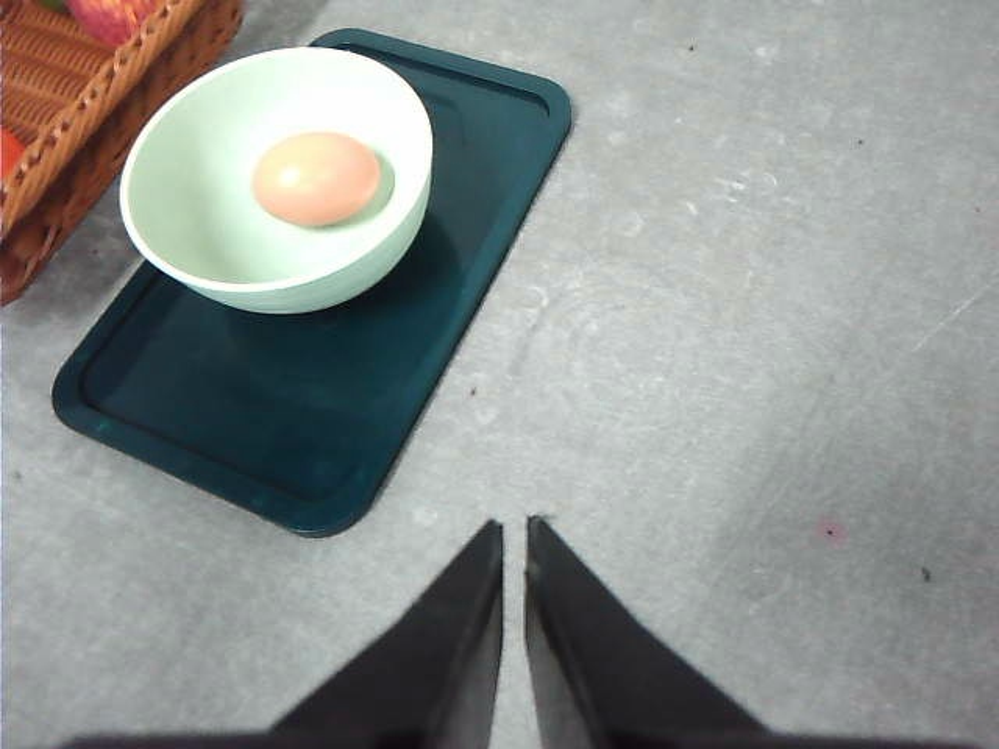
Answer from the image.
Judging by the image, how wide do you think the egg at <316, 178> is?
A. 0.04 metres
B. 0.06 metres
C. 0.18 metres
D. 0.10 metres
B.
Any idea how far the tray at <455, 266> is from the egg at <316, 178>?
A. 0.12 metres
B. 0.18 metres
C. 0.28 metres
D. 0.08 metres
D.
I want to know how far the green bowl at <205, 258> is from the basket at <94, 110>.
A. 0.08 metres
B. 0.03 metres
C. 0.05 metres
A.
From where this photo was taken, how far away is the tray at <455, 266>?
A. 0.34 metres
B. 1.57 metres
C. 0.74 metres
A.
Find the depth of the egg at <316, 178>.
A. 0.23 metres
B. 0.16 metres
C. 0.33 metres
C.
